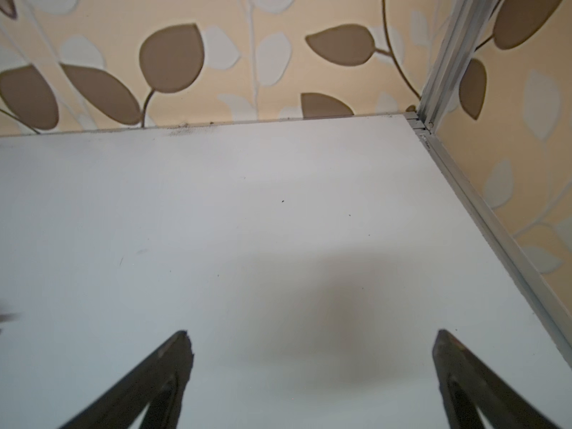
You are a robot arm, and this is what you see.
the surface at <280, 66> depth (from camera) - 15 inches
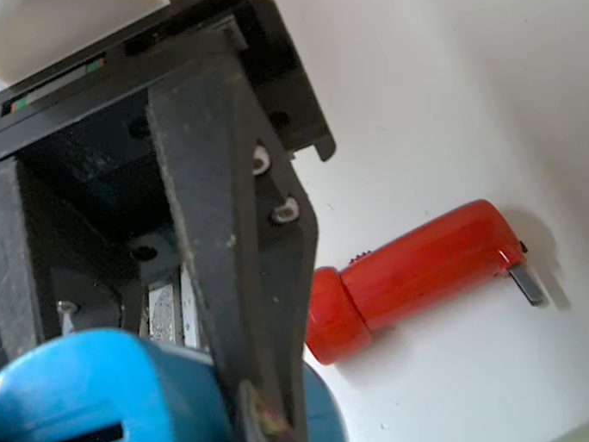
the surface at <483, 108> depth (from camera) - 16 inches
